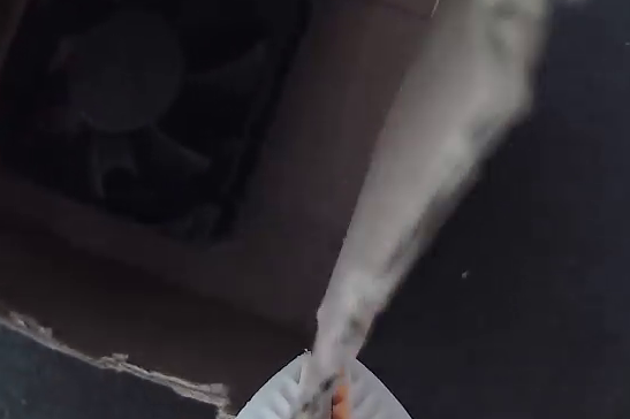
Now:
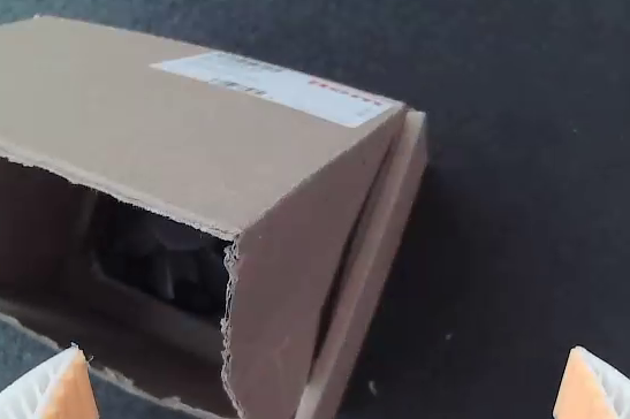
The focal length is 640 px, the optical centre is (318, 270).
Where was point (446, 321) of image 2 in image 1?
[468, 241]
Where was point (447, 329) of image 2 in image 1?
[469, 251]
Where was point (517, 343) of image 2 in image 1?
[555, 278]
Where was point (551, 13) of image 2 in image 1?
out of view
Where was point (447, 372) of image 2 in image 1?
[464, 308]
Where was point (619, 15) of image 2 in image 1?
out of view
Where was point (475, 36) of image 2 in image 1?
out of view
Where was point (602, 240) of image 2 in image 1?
out of view
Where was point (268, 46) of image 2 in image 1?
out of view
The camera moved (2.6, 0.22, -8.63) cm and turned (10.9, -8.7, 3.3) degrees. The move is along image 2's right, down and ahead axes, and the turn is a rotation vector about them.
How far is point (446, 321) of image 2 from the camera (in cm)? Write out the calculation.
In image 1: (468, 241)
Lens distortion: small
With the camera's turn undone = (468, 241) rotated by (-10.9, 8.7, -3.3) degrees = (579, 353)
Shift in x = 579 - 446 = 133 px
Pixels from centre = 579 - 318 = 261 px
Depth = (focal length * move right - pixels from centre * move ahead) / shift = (640 * 2.6 - 261 * (-8.63)) / 133 = (1664 - (-2252.43)) / 133 = 3916.43 / 133 = 29.4 cm
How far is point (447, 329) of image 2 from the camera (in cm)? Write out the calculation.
In image 1: (469, 251)
Lens distortion: small
With the camera's turn undone = (469, 251) rotated by (-10.9, 8.7, -3.3) degrees = (581, 364)
Shift in x = 581 - 447 = 134 px
Pixels from centre = 581 - 318 = 263 px
Depth = (focal length * move right - pixels from centre * move ahead) / shift = (640 * 2.6 - 263 * (-8.63)) / 134 = (1664 - (-2269.69)) / 134 = 3933.69 / 134 = 29.4 cm
